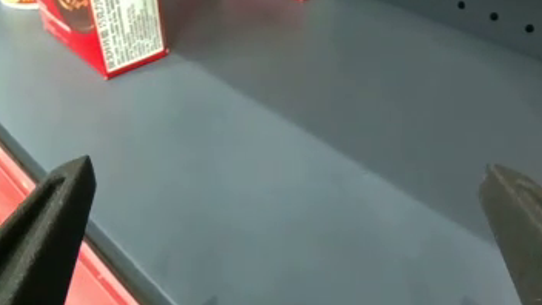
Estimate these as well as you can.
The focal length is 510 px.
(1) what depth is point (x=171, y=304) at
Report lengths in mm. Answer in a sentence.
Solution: Measured from the camera, point (x=171, y=304) is 185 mm away.
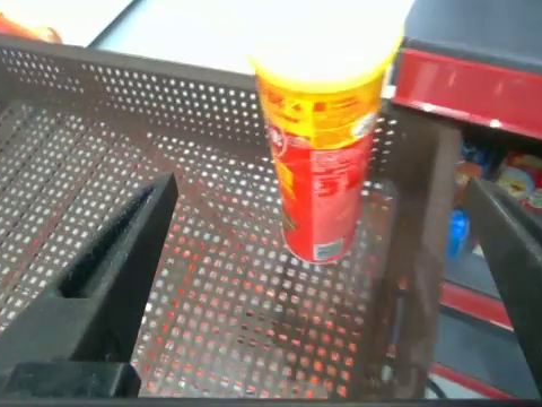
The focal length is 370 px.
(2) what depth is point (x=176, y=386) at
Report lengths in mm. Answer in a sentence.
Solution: Measured from the camera, point (x=176, y=386) is 284 mm away.
